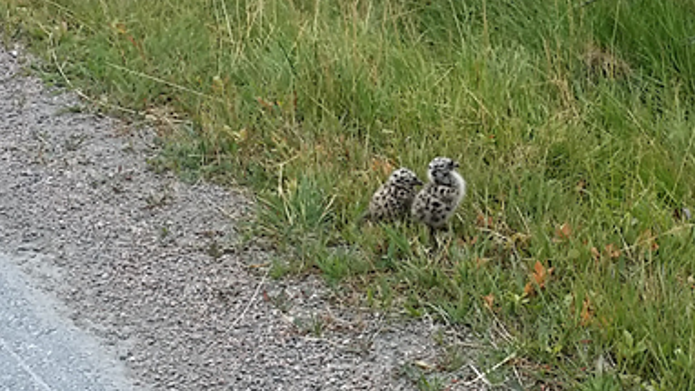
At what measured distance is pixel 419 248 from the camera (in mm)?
4421

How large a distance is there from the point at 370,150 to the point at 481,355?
1554 millimetres

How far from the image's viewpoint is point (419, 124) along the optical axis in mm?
5339

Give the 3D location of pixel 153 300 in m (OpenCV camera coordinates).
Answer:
(-0.66, 0.36, 4.32)

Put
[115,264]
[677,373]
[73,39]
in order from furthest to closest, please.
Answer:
[73,39] > [115,264] > [677,373]

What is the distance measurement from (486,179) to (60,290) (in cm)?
164

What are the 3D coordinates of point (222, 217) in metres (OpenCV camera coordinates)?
(-0.48, 0.08, 4.88)

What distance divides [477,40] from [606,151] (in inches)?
50.9

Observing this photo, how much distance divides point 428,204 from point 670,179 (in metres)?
1.05

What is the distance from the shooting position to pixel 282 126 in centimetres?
541

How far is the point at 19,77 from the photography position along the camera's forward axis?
20.5 feet

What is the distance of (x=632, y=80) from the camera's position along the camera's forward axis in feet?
18.9

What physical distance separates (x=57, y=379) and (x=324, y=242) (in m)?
1.12

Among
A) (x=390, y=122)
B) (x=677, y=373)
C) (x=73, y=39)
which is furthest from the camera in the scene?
(x=73, y=39)

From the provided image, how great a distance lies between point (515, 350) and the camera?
152 inches

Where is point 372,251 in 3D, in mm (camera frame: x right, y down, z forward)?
(91, 204, 4468)

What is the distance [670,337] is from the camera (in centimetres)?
373

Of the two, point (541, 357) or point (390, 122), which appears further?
point (390, 122)

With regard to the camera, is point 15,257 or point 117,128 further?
point 117,128

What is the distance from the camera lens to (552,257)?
14.1 feet

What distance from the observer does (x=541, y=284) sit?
13.5 feet

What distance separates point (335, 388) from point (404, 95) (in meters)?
2.07

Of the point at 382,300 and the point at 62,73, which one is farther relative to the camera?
the point at 62,73
